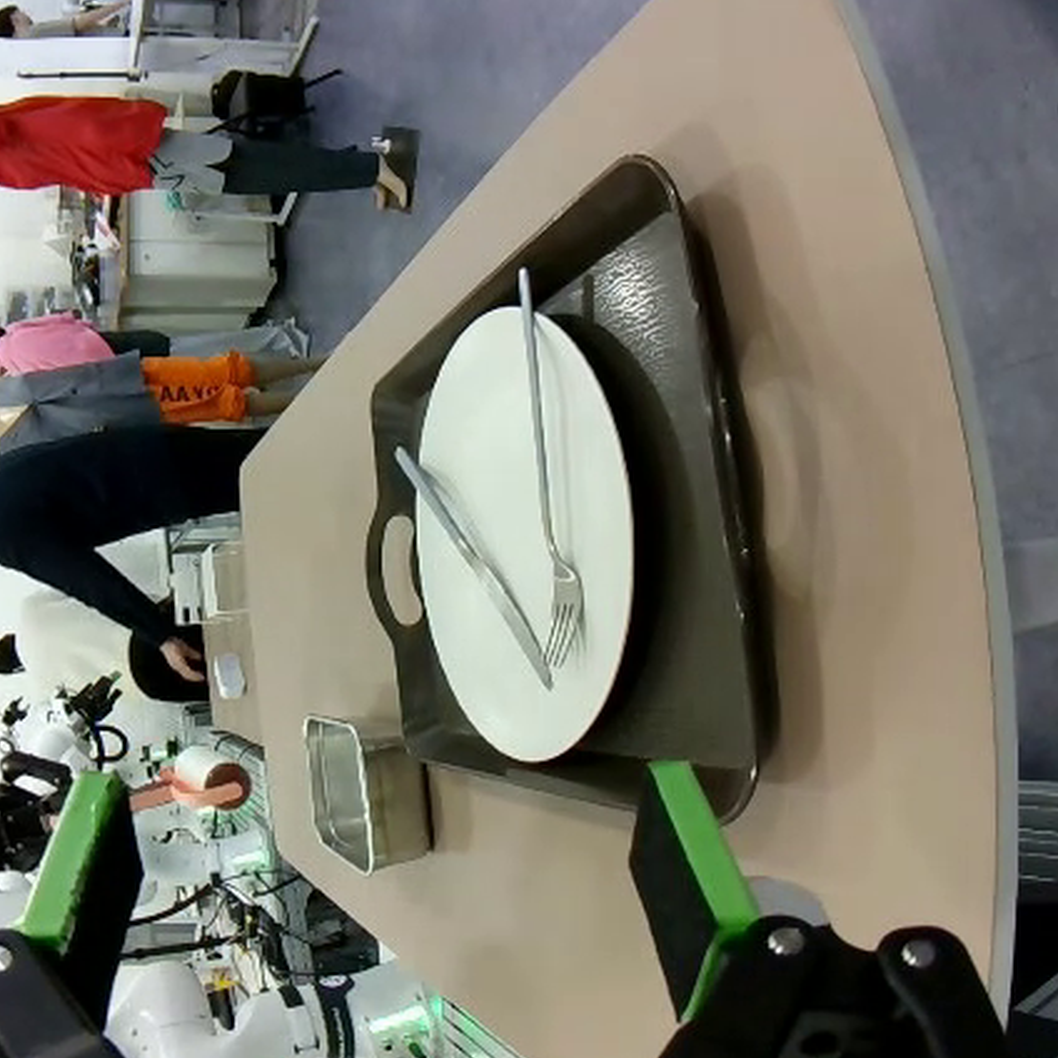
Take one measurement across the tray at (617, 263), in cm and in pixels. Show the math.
Real size ≈ 29.9 cm
Opposite edges: (531, 240), (586, 799)
Size in the image = √((586 − 531)² + (799 − 240)²) = 562 px
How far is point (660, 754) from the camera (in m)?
0.423
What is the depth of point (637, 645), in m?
0.437
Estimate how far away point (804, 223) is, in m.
0.313
